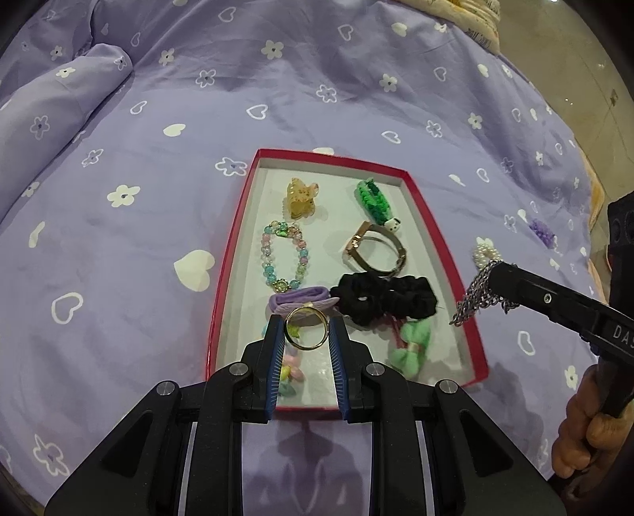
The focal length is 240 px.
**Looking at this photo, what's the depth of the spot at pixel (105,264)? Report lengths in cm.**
17

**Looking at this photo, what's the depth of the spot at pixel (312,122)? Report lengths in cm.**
37

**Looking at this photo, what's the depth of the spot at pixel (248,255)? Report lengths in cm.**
22

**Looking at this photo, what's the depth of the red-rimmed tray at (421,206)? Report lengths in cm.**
28

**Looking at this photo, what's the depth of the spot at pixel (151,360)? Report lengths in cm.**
14

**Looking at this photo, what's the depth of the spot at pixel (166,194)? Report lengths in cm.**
24

